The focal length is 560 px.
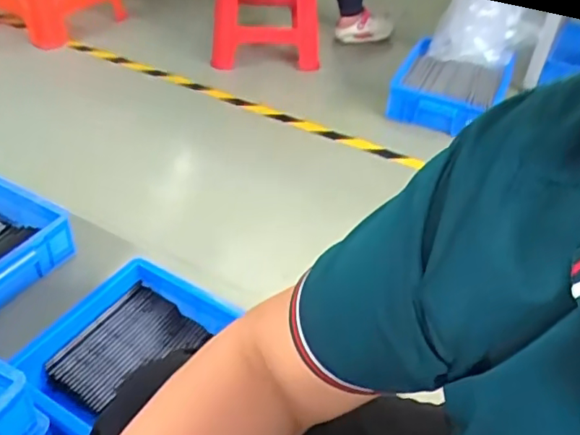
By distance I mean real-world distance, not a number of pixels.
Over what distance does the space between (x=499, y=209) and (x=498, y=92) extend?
1.427 meters

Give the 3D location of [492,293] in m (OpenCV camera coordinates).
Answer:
(0.086, 0.032, 0.234)

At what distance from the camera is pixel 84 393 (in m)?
0.931

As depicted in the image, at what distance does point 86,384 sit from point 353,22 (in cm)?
127.6

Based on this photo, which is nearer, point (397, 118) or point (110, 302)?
point (110, 302)

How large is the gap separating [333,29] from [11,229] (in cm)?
104.3

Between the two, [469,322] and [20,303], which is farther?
[20,303]

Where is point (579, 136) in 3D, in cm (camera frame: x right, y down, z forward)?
(11.7, -3.3, 22.6)

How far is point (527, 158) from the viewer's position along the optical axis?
23.4 cm

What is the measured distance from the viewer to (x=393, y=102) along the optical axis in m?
1.470

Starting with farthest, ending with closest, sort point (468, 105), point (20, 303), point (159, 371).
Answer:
point (468, 105), point (20, 303), point (159, 371)

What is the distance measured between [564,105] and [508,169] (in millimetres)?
35

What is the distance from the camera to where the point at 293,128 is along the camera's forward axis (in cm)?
179.3

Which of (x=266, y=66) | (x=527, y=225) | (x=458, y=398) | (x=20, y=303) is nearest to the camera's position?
(x=527, y=225)

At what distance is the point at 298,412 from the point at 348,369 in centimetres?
6.4

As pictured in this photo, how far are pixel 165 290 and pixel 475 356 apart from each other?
86.1 cm

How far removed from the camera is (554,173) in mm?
226

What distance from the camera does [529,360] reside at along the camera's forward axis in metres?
0.232

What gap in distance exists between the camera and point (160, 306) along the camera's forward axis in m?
1.062

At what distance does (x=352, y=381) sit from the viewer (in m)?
0.335

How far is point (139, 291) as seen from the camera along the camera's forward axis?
105.9 centimetres

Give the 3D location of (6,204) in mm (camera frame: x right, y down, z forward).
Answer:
(-675, -32, 1321)

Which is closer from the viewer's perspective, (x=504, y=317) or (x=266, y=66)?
(x=504, y=317)
